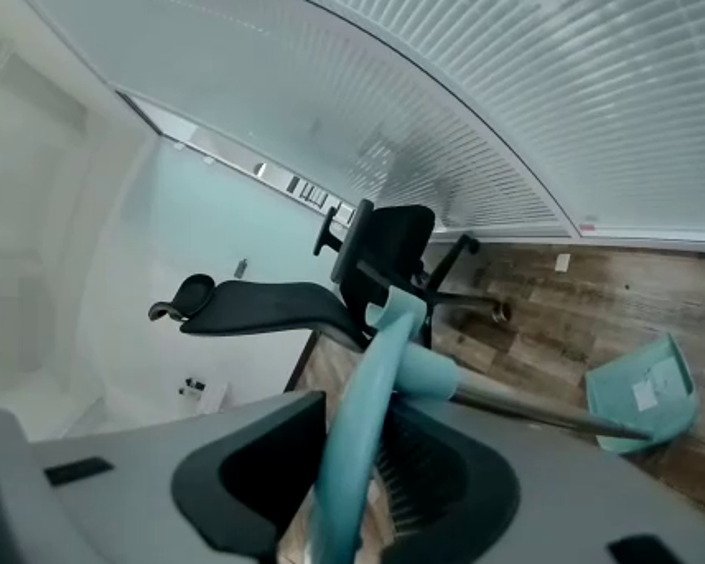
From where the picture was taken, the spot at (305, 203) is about 214.1cm away.
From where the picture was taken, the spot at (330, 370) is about 187.1cm away.
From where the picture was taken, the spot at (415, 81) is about 42.6cm away.
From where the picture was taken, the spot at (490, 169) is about 59.6cm away.
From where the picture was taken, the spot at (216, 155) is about 188.4cm away.
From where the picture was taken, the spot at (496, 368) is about 72.4cm away.
